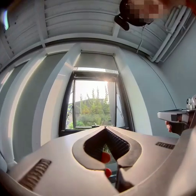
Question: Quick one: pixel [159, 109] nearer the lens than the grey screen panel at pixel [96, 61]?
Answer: yes

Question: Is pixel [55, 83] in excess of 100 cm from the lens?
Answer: no

